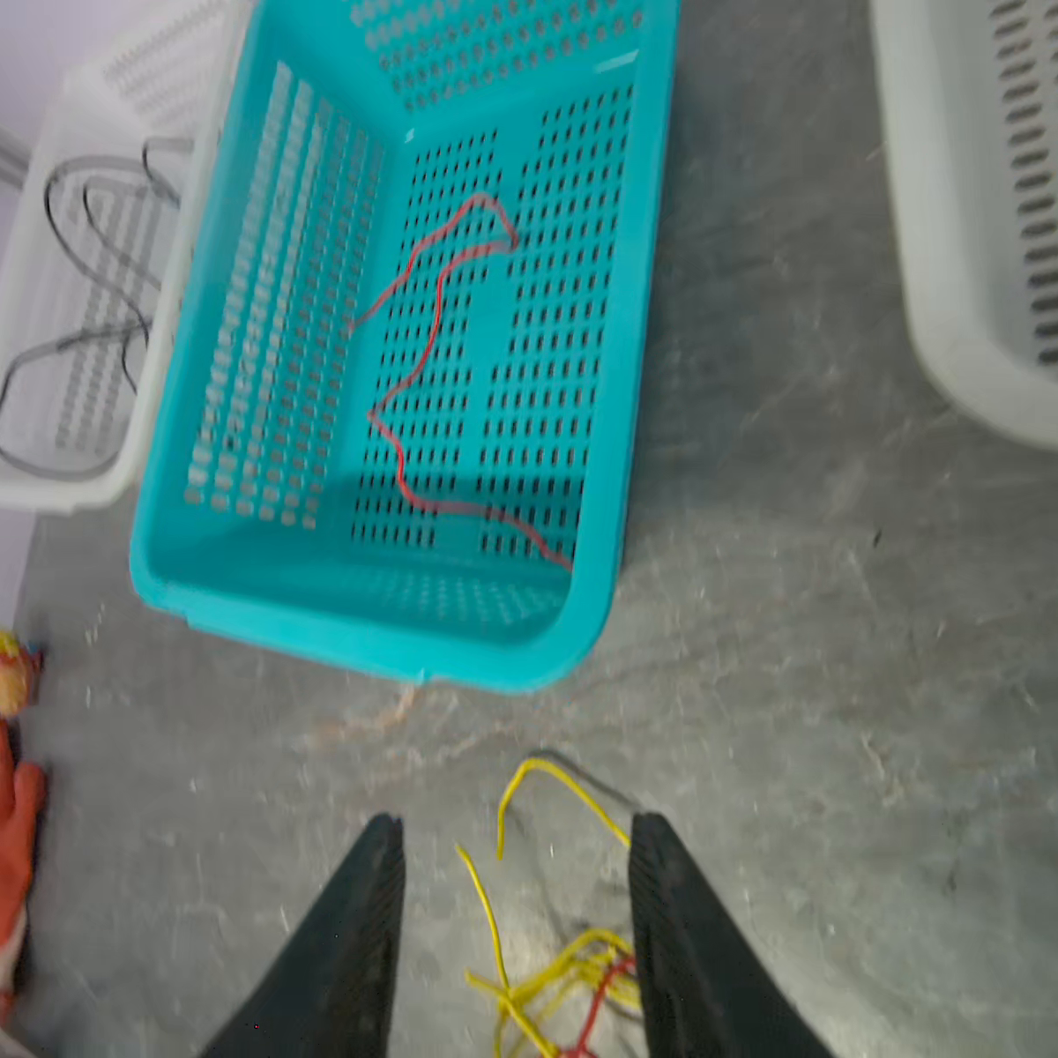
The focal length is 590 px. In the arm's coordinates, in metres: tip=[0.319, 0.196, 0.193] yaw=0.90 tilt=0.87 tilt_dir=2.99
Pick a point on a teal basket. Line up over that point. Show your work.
Teal basket: pixel (397, 108)
Going straight down, the gripper lands at: (731, 739)
Offset right in the picture ≈ -0.173 m
Offset up in the picture ≈ 0.369 m
Picture right, in the arm's axes = (cos(yaw), sin(yaw)) = (cos(0.90), sin(0.90)) = (0.622, 0.783)
Picture up, in the arm's axes = (-sin(yaw), cos(yaw)) = (-0.783, 0.622)
Move = offset right × picture right + offset up × picture up = -0.173 × (0.622, 0.783) + 0.369 × (-0.783, 0.622) = (-0.397, 0.094) m
Target = tip + move = (0.319, 0.196) + (-0.397, 0.094) = (-0.078, 0.290) m
Length of the move = √((-0.397)² + 0.094²) = 0.408 m
Lined up already (within 0.02 m)? 0.408 ≥ 0.02, so no
